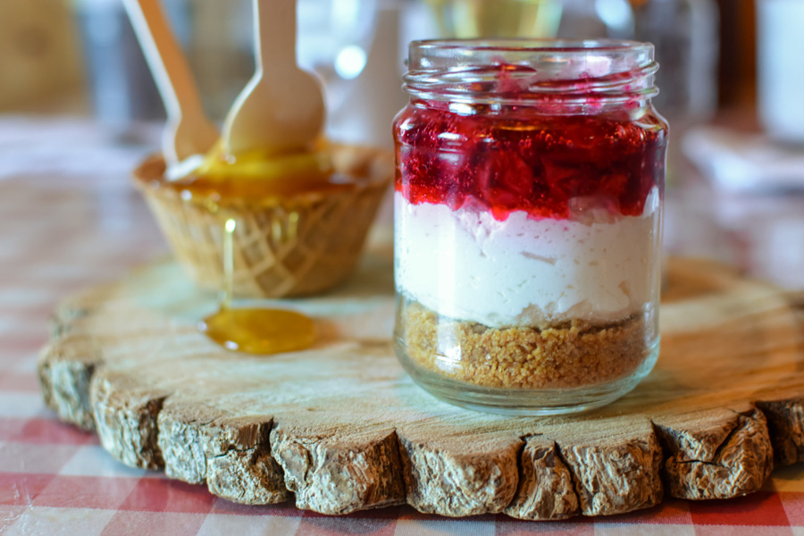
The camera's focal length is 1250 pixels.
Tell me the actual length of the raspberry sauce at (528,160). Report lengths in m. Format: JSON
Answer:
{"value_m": 0.068}
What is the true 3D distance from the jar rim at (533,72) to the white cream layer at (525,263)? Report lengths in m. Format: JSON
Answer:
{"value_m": 0.049}
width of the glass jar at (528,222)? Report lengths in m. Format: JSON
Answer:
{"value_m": 0.069}
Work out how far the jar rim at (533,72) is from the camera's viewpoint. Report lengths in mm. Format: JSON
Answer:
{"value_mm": 316}
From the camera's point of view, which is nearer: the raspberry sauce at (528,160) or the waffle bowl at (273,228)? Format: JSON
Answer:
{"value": "raspberry sauce"}
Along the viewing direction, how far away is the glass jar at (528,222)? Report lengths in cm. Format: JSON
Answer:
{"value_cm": 32.0}
